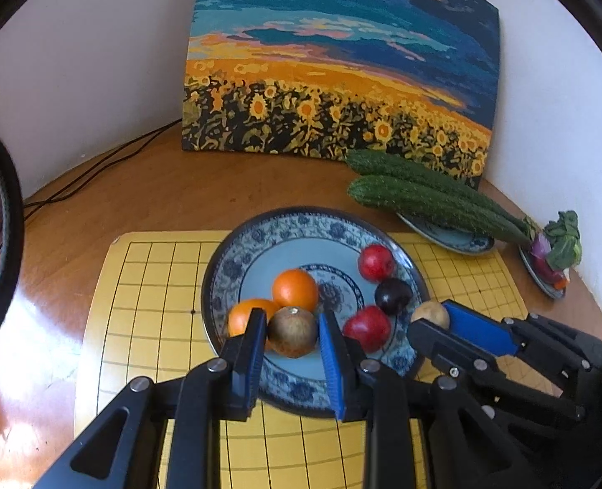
In this image, which is closer: the sunflower painting at pixel <334, 62> or the brown kiwi at pixel <292, 337>?
Answer: brown kiwi
camera distance: the blue-patterned plate at pixel <284, 233> less than the dark plum at pixel <392, 295>?
Answer: No
How far is point <210, 42> from me, looking through this camera, in millimetres? Number only.
Answer: 235
Work out which of point <325, 122> and point <334, 298> is closer to the camera.
Answer: point <334, 298>
Distance of point <412, 386> from the lens, in millimetres? Number only.
Answer: 70
Depth to point <358, 239>, please. Use millimetres. Number only.
Answer: 229
I want to know how far point <376, 110> is from the camera. Use millimetres. Number only.
Answer: 304
Find the real distance, not the image one, between point <412, 386> and the sunflower painting at pixel <334, 62>. Use millimetres. Number only.
Answer: 345
